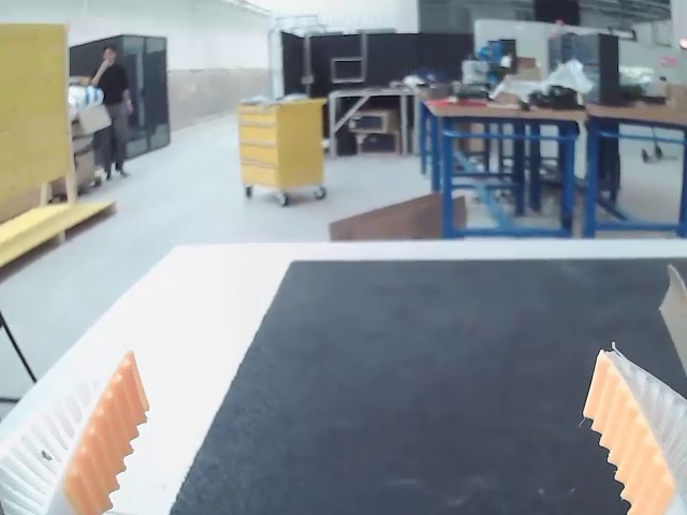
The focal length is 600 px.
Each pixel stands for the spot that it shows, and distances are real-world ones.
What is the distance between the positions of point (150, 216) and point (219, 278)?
14.354 ft

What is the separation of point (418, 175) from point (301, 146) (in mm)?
1616

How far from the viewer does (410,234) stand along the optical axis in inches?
124.60

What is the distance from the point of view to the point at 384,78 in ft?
24.937

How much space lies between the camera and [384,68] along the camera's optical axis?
297.36 inches

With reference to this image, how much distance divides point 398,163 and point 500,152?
184.7cm

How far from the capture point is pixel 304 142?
5.113m

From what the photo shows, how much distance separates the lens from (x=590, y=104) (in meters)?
2.860

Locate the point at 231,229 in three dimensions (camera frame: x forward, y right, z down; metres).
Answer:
(4.398, -1.053, -0.297)

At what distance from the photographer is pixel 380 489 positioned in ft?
1.436

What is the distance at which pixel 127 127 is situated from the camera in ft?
21.324

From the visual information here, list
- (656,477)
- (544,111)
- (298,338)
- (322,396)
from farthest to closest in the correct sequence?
(544,111), (298,338), (322,396), (656,477)

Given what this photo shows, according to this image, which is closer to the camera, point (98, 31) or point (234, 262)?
point (234, 262)

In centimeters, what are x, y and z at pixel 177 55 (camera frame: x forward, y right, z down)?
(783.2, -284.7, -314.9)

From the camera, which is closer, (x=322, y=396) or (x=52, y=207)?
(x=322, y=396)

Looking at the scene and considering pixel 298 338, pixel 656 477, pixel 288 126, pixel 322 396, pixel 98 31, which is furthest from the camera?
pixel 98 31

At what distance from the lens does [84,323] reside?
106.77 inches

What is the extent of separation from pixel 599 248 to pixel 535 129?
271.5 cm

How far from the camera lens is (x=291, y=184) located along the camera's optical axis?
16.892 feet

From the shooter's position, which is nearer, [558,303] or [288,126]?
[558,303]

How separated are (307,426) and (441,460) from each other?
13.1 centimetres

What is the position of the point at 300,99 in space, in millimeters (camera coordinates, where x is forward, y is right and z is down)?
(5206, -642, -1543)

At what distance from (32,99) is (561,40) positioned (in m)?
4.262
